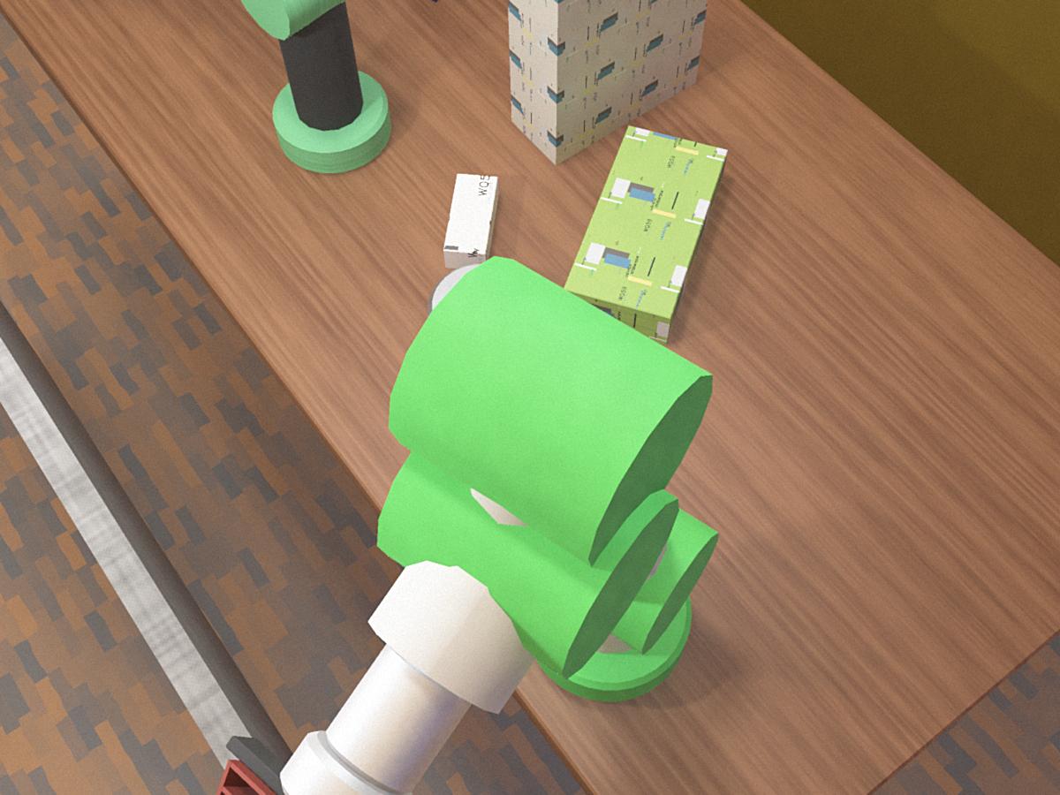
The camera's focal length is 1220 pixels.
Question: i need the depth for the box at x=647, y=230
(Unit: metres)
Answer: 0.998 meters

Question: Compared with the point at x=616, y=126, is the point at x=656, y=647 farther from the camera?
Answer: no

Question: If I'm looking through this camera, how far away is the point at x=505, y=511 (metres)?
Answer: 0.473 meters

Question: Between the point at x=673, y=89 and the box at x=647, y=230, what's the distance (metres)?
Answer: 0.191 meters

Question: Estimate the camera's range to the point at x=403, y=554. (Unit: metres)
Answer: 0.505 meters

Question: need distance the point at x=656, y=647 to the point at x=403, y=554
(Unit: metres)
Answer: 0.366 meters

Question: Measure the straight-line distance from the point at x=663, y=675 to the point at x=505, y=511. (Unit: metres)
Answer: 0.401 meters

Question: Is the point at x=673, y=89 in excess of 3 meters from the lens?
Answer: no

